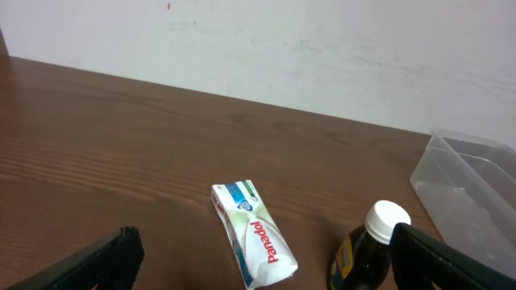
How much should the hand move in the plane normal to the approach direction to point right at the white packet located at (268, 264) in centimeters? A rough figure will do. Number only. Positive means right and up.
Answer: (1, -13)
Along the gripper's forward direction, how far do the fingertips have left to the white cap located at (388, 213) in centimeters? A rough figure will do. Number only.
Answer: 9
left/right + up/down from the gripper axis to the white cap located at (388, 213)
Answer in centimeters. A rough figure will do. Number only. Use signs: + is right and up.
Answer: (10, -7)
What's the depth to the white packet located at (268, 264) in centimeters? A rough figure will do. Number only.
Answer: 24
